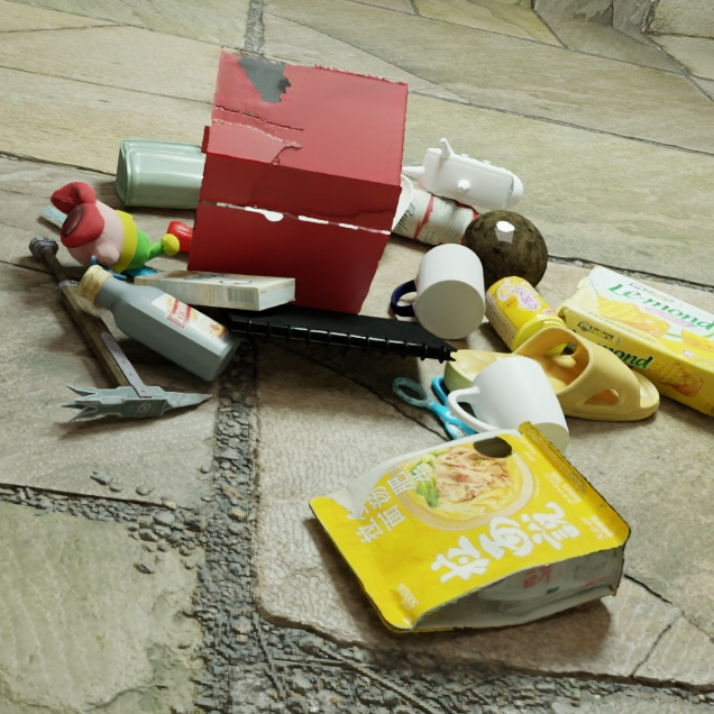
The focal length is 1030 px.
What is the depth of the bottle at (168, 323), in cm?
101.5
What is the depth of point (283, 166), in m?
1.052
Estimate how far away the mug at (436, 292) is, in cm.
122.2
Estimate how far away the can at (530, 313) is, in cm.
121.1
